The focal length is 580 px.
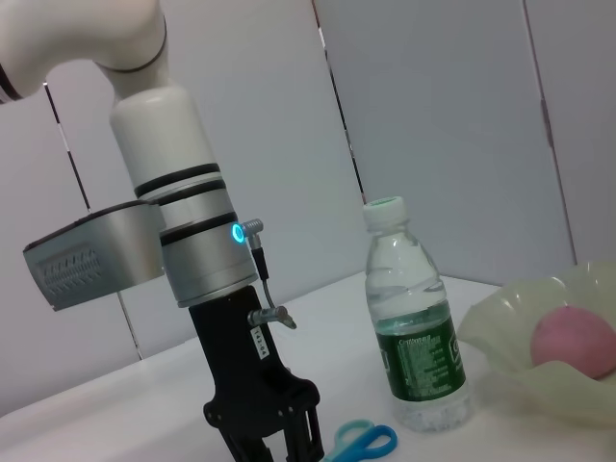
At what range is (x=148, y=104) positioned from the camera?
14.32 inches

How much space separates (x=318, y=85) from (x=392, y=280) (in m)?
0.549

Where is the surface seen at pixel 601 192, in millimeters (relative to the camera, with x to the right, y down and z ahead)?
(265, -37, 544)

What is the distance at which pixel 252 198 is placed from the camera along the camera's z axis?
87.6cm

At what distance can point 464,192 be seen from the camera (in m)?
0.719

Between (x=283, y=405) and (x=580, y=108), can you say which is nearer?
(x=283, y=405)

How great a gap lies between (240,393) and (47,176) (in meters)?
0.528

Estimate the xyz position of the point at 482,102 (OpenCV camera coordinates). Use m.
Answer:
(0.184, -0.142, 0.641)

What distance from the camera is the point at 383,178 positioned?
877 mm

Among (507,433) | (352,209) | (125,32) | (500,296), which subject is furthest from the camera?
(352,209)

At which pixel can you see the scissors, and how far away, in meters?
(363,442), 0.452 meters

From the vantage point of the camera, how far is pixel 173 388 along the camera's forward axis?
2.224 ft

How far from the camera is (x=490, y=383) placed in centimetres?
49.2

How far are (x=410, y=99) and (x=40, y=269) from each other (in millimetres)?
523

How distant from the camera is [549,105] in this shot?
0.564 metres

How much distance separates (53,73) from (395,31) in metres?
0.444

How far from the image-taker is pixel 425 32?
2.253 ft

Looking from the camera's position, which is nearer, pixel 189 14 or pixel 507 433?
pixel 507 433
